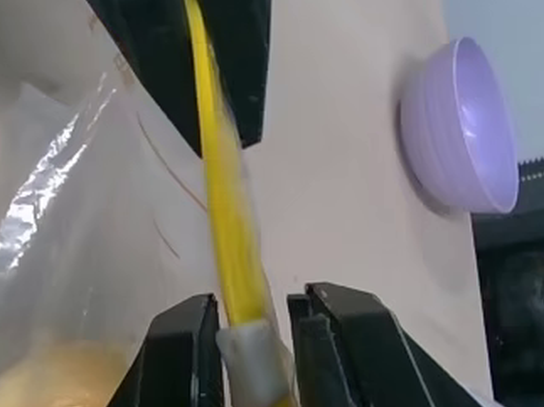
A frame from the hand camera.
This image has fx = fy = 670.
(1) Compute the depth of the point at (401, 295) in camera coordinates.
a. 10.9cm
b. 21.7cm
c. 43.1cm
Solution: c.
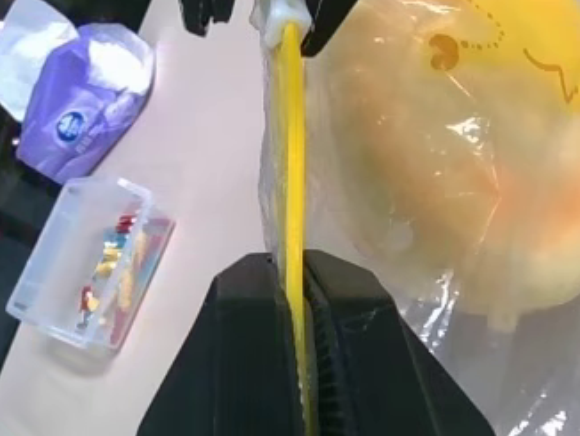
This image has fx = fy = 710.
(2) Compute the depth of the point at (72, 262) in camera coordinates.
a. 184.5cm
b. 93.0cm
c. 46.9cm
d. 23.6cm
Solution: c.
